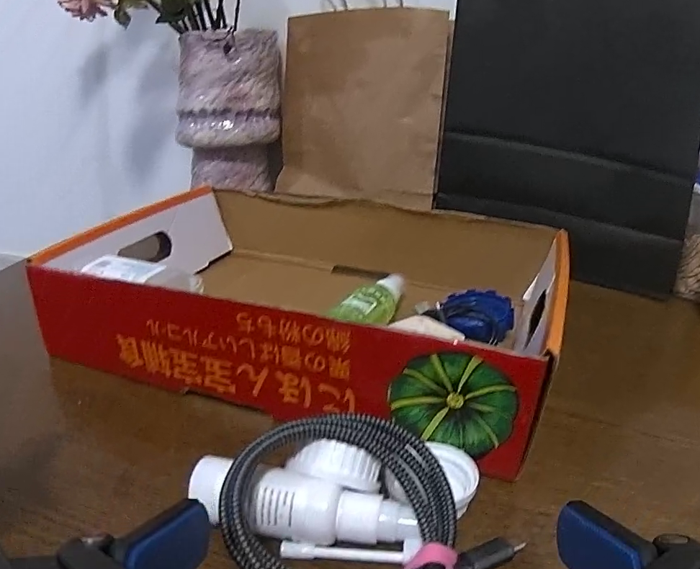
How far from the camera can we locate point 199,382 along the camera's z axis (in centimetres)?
28.4

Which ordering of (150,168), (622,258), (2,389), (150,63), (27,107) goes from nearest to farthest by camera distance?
(2,389)
(622,258)
(150,63)
(150,168)
(27,107)

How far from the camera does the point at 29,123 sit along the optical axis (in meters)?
0.898

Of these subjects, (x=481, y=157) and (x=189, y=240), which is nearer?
(x=189, y=240)

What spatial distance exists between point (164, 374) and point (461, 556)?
0.194 meters

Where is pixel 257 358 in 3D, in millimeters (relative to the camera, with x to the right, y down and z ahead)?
(-46, 36, 259)

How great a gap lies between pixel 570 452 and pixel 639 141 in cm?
33.0

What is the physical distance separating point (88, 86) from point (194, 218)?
54.7cm

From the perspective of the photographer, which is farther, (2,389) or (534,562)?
(2,389)

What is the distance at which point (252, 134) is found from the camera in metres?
0.617

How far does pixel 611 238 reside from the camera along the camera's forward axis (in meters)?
0.476

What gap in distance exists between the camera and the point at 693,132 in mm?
411

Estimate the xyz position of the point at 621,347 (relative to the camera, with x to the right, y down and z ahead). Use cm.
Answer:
(20.7, 4.2, 37.0)

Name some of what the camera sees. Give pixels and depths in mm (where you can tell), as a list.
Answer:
- coiled braided cable (341, 521)
- white pump bottle (305, 507): 187 mm

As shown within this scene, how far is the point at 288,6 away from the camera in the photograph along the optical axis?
2.103 feet

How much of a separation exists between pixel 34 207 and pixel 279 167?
24.61 inches

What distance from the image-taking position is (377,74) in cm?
57.0

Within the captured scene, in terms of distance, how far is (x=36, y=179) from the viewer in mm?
939
